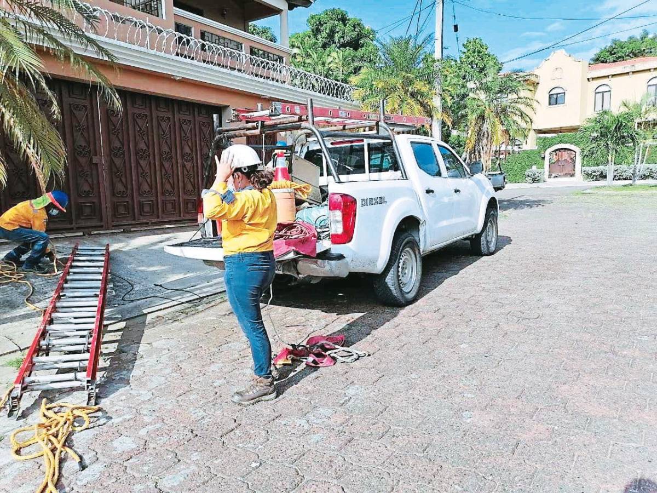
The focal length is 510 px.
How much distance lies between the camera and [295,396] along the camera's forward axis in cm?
365

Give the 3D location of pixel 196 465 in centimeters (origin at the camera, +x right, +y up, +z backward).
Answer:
(-73, -121, -279)

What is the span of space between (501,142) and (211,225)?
17.6m

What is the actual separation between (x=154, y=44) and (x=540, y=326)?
34.9 ft

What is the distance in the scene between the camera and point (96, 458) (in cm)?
291

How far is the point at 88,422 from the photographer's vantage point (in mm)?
3289

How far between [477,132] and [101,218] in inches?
610

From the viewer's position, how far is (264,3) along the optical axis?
17.1 meters

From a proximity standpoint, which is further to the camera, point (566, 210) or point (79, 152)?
point (566, 210)

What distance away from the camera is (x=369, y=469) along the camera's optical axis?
2.71 meters

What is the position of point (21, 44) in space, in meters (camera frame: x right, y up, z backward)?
(-3.19, 2.10, -5.25)

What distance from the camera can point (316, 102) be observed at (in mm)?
15117

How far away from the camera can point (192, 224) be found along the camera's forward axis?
39.1ft

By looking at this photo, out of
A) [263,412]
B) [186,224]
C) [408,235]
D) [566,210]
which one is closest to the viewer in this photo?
[263,412]

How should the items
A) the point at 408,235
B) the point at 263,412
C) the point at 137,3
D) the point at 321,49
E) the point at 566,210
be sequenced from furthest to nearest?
1. the point at 321,49
2. the point at 566,210
3. the point at 137,3
4. the point at 408,235
5. the point at 263,412

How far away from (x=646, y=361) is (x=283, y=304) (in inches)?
147

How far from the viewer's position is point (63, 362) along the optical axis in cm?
388

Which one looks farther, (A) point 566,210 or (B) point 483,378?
(A) point 566,210

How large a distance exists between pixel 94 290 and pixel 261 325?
2.94 metres

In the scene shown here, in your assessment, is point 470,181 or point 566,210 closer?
point 470,181

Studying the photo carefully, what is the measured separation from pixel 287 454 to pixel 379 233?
9.17ft

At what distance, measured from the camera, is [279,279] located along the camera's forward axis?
585 cm

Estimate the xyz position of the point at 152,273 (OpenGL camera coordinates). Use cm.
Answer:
(-257, -40, -739)
